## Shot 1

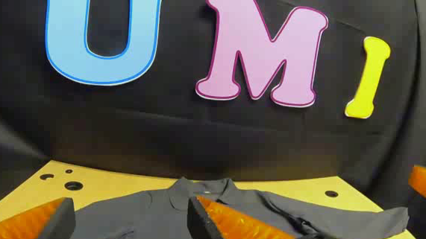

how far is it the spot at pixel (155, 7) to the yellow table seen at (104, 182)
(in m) 0.576 meters
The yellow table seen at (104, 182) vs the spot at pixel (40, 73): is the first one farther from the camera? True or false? true
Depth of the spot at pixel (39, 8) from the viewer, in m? 0.424 meters
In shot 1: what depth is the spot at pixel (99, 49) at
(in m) 0.508 meters
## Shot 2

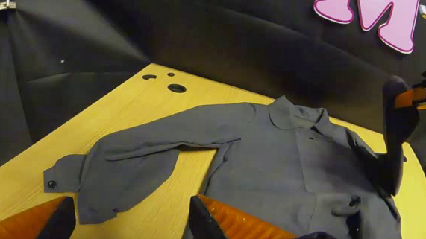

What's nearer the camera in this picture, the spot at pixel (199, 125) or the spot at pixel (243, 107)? the spot at pixel (199, 125)
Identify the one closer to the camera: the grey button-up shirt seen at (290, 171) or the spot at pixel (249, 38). the grey button-up shirt seen at (290, 171)
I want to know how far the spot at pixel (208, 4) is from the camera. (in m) 0.578 meters
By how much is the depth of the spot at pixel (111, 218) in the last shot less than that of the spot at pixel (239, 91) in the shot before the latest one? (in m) 0.338 meters
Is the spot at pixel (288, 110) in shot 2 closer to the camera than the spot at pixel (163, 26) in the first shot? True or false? false
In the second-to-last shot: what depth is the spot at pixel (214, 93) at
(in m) 0.606 meters
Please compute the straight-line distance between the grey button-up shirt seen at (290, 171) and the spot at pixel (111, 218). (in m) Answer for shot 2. 0.341 meters
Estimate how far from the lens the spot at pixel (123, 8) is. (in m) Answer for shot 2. 0.622 meters
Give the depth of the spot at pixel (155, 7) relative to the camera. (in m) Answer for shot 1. 0.503 meters
